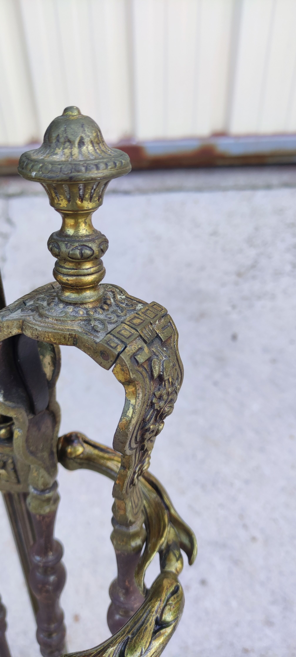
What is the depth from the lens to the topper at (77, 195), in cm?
20.3
